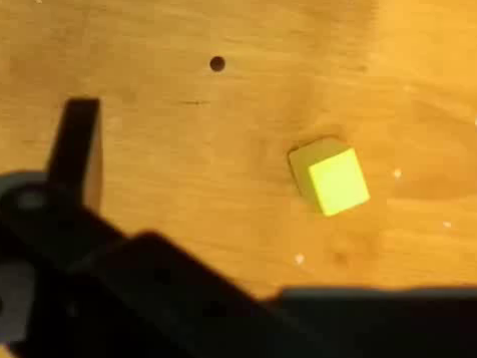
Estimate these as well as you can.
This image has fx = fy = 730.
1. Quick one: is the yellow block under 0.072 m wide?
yes
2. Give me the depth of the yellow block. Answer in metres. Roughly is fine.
Its depth is about 0.43 m.
